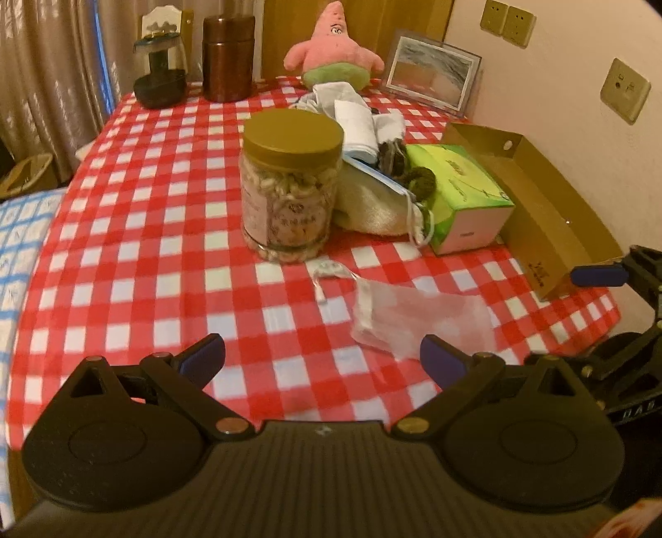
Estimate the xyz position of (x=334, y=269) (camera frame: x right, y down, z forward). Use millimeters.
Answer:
(11, 7, 328)

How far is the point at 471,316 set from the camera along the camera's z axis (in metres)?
0.298

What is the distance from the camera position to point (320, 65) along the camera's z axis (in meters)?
0.561

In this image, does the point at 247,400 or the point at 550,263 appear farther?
the point at 550,263

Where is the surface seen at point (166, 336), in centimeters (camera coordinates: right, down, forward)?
(-14.9, 7.0, 26.1)

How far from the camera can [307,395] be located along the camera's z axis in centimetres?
24.4

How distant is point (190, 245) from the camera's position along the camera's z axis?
0.331 m

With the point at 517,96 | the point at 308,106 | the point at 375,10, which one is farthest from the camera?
the point at 375,10

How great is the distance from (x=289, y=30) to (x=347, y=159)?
54.4 centimetres

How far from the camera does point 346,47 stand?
545 millimetres

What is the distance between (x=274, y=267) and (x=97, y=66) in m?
1.653

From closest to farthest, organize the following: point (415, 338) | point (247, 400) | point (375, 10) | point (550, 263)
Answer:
1. point (247, 400)
2. point (415, 338)
3. point (550, 263)
4. point (375, 10)

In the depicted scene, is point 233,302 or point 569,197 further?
point 569,197

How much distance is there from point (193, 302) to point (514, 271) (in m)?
0.392

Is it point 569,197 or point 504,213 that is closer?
point 504,213

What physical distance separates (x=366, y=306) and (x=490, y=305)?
0.161 m

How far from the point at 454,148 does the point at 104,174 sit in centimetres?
53.3

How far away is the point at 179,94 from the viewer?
0.546 m

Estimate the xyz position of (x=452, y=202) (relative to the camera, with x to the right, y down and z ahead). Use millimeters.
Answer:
(136, -63, 303)

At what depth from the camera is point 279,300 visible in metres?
0.304

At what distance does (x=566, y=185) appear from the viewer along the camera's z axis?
433mm

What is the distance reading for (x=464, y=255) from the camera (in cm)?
36.5

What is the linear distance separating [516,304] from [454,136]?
300mm
